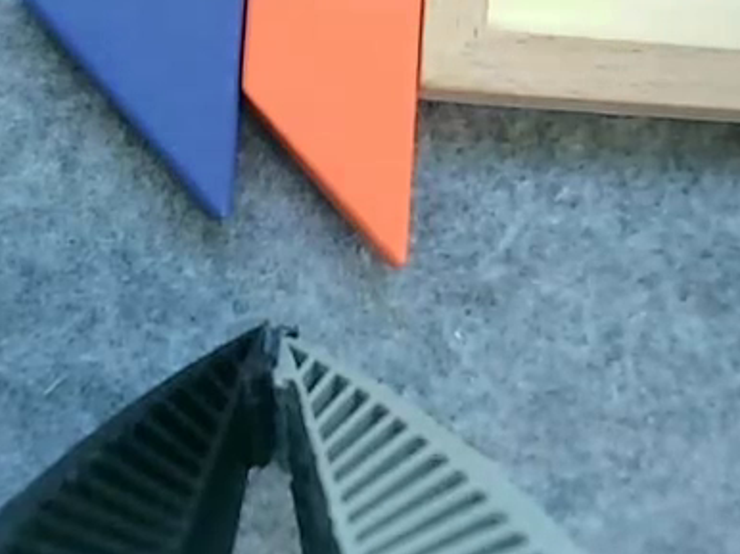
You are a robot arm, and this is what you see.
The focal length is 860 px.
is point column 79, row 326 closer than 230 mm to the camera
yes

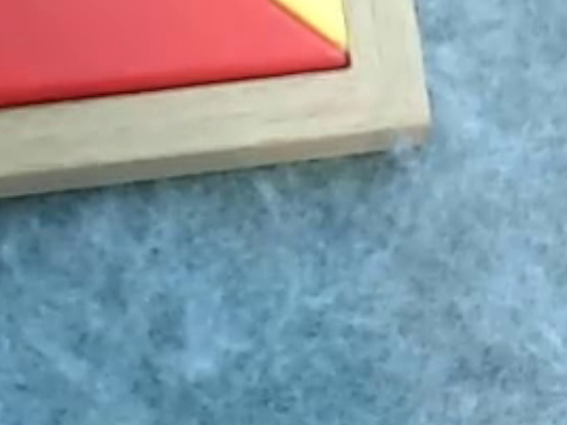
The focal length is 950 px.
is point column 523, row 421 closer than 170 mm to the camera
yes

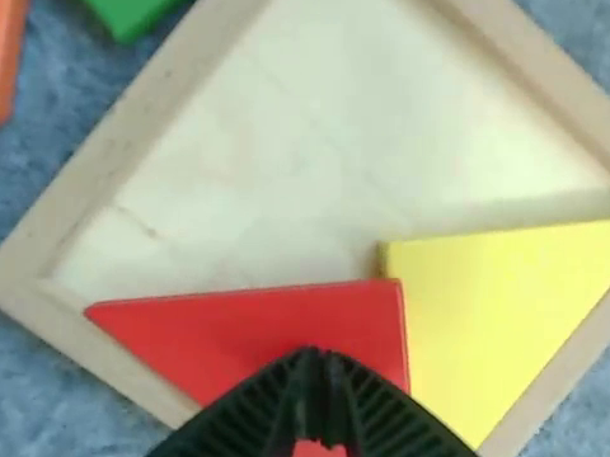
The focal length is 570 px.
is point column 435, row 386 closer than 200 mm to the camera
yes

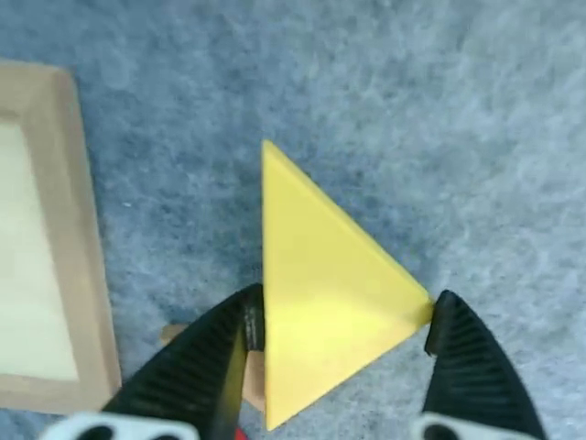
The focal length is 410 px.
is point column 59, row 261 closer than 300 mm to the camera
yes

